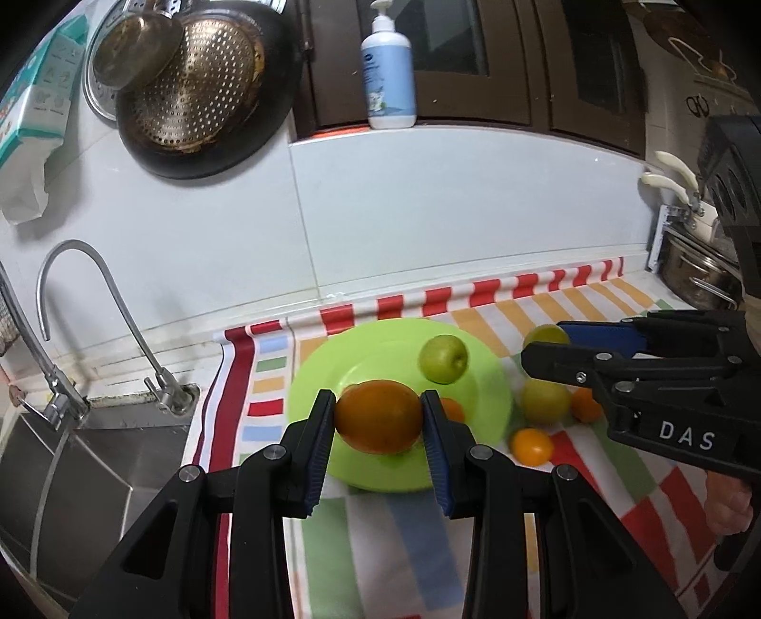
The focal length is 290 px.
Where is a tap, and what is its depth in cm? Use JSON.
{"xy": [172, 398], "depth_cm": 29.9}
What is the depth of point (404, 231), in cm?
35.5
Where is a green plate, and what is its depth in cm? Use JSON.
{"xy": [381, 349], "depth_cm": 34.3}
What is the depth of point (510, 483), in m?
0.06
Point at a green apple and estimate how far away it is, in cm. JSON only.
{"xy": [442, 360], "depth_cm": 27.1}
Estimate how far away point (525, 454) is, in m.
0.20
